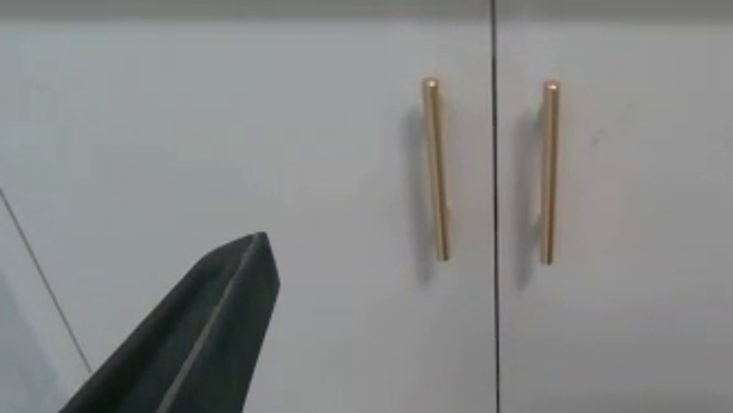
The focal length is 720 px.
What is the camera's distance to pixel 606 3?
1.481ft

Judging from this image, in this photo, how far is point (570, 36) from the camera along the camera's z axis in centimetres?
46.9

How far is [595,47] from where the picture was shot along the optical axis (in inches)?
18.45

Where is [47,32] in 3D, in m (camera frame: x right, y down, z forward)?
(-0.213, -0.116, 0.547)

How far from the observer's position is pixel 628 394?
0.633 metres

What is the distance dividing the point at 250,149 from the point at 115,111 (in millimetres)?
99

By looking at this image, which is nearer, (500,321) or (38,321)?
(500,321)

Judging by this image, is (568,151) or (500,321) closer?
(568,151)

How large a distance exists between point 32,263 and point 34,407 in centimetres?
14.6

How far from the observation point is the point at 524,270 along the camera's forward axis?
0.577m

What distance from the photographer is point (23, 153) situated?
1.989 ft

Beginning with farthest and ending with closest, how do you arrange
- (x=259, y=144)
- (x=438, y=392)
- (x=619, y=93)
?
(x=438, y=392) → (x=259, y=144) → (x=619, y=93)

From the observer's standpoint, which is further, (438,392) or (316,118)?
(438,392)

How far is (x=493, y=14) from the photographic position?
475 mm

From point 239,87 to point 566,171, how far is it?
0.241 metres

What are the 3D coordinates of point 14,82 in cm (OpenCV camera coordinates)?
(-24.8, -8.6, 57.4)

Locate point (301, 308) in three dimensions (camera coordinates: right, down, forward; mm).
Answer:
(-55, 90, 642)

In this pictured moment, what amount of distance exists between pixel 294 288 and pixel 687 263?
32.8cm

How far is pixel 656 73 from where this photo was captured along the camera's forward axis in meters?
0.470

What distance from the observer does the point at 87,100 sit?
569mm

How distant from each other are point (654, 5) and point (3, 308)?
0.593m

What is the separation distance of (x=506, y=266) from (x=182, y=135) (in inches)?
10.50

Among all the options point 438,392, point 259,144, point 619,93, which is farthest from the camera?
point 438,392
